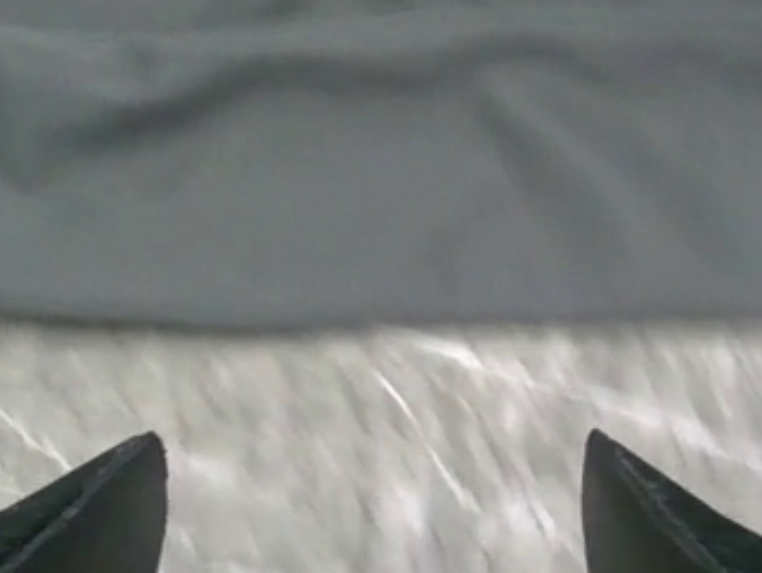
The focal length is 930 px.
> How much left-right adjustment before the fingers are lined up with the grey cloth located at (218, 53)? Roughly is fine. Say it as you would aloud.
Left by five centimetres
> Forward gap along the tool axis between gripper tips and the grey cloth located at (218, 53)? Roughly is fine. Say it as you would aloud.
Fourteen centimetres
